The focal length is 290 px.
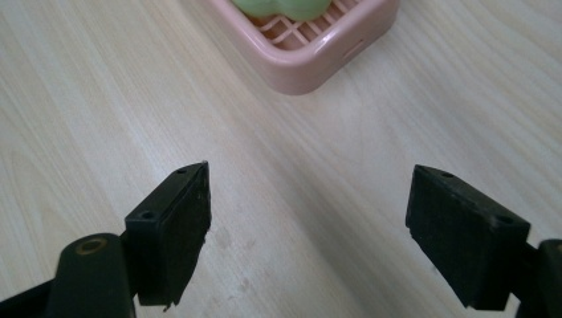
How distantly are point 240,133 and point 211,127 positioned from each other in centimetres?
1.7

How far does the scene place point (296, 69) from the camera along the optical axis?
13.2cm

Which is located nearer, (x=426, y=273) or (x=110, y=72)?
(x=426, y=273)

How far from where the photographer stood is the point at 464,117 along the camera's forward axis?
0.481 feet

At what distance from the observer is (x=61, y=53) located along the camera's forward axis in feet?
0.60

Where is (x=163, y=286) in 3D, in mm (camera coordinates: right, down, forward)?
(-27, 30, 66)

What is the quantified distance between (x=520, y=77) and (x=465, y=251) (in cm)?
12.5

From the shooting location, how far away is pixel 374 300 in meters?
0.14

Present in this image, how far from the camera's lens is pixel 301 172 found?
0.15m

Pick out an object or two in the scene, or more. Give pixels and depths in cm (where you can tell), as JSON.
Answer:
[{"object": "soap", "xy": [281, 7]}, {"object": "dish", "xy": [318, 45], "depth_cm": 12.8}]

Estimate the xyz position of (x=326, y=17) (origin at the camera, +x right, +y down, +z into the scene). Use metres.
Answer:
(0.024, -0.073, 0.148)

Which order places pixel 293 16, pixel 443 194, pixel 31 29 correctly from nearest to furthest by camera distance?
pixel 443 194 < pixel 293 16 < pixel 31 29

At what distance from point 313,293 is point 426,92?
120 millimetres

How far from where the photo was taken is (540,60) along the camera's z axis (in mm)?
145

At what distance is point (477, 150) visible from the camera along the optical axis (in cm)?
14.4

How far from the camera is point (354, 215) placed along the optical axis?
148mm

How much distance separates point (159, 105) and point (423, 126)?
0.485 feet

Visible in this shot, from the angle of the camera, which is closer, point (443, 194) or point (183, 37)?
point (443, 194)
